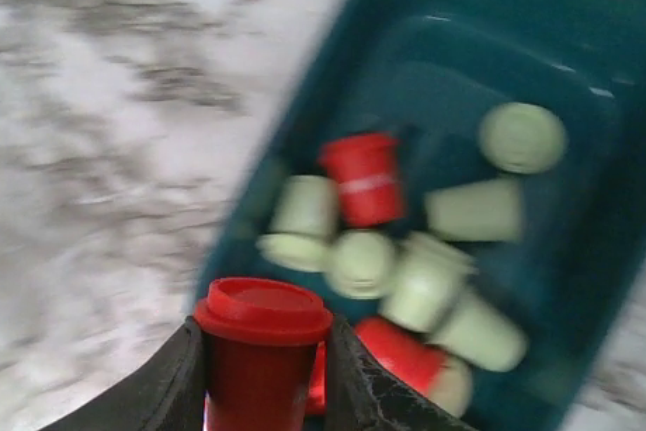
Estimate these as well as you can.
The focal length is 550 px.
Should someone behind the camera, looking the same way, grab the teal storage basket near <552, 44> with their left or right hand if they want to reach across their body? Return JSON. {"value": "left"}
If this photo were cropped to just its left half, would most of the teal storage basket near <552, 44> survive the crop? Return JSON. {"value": "no"}
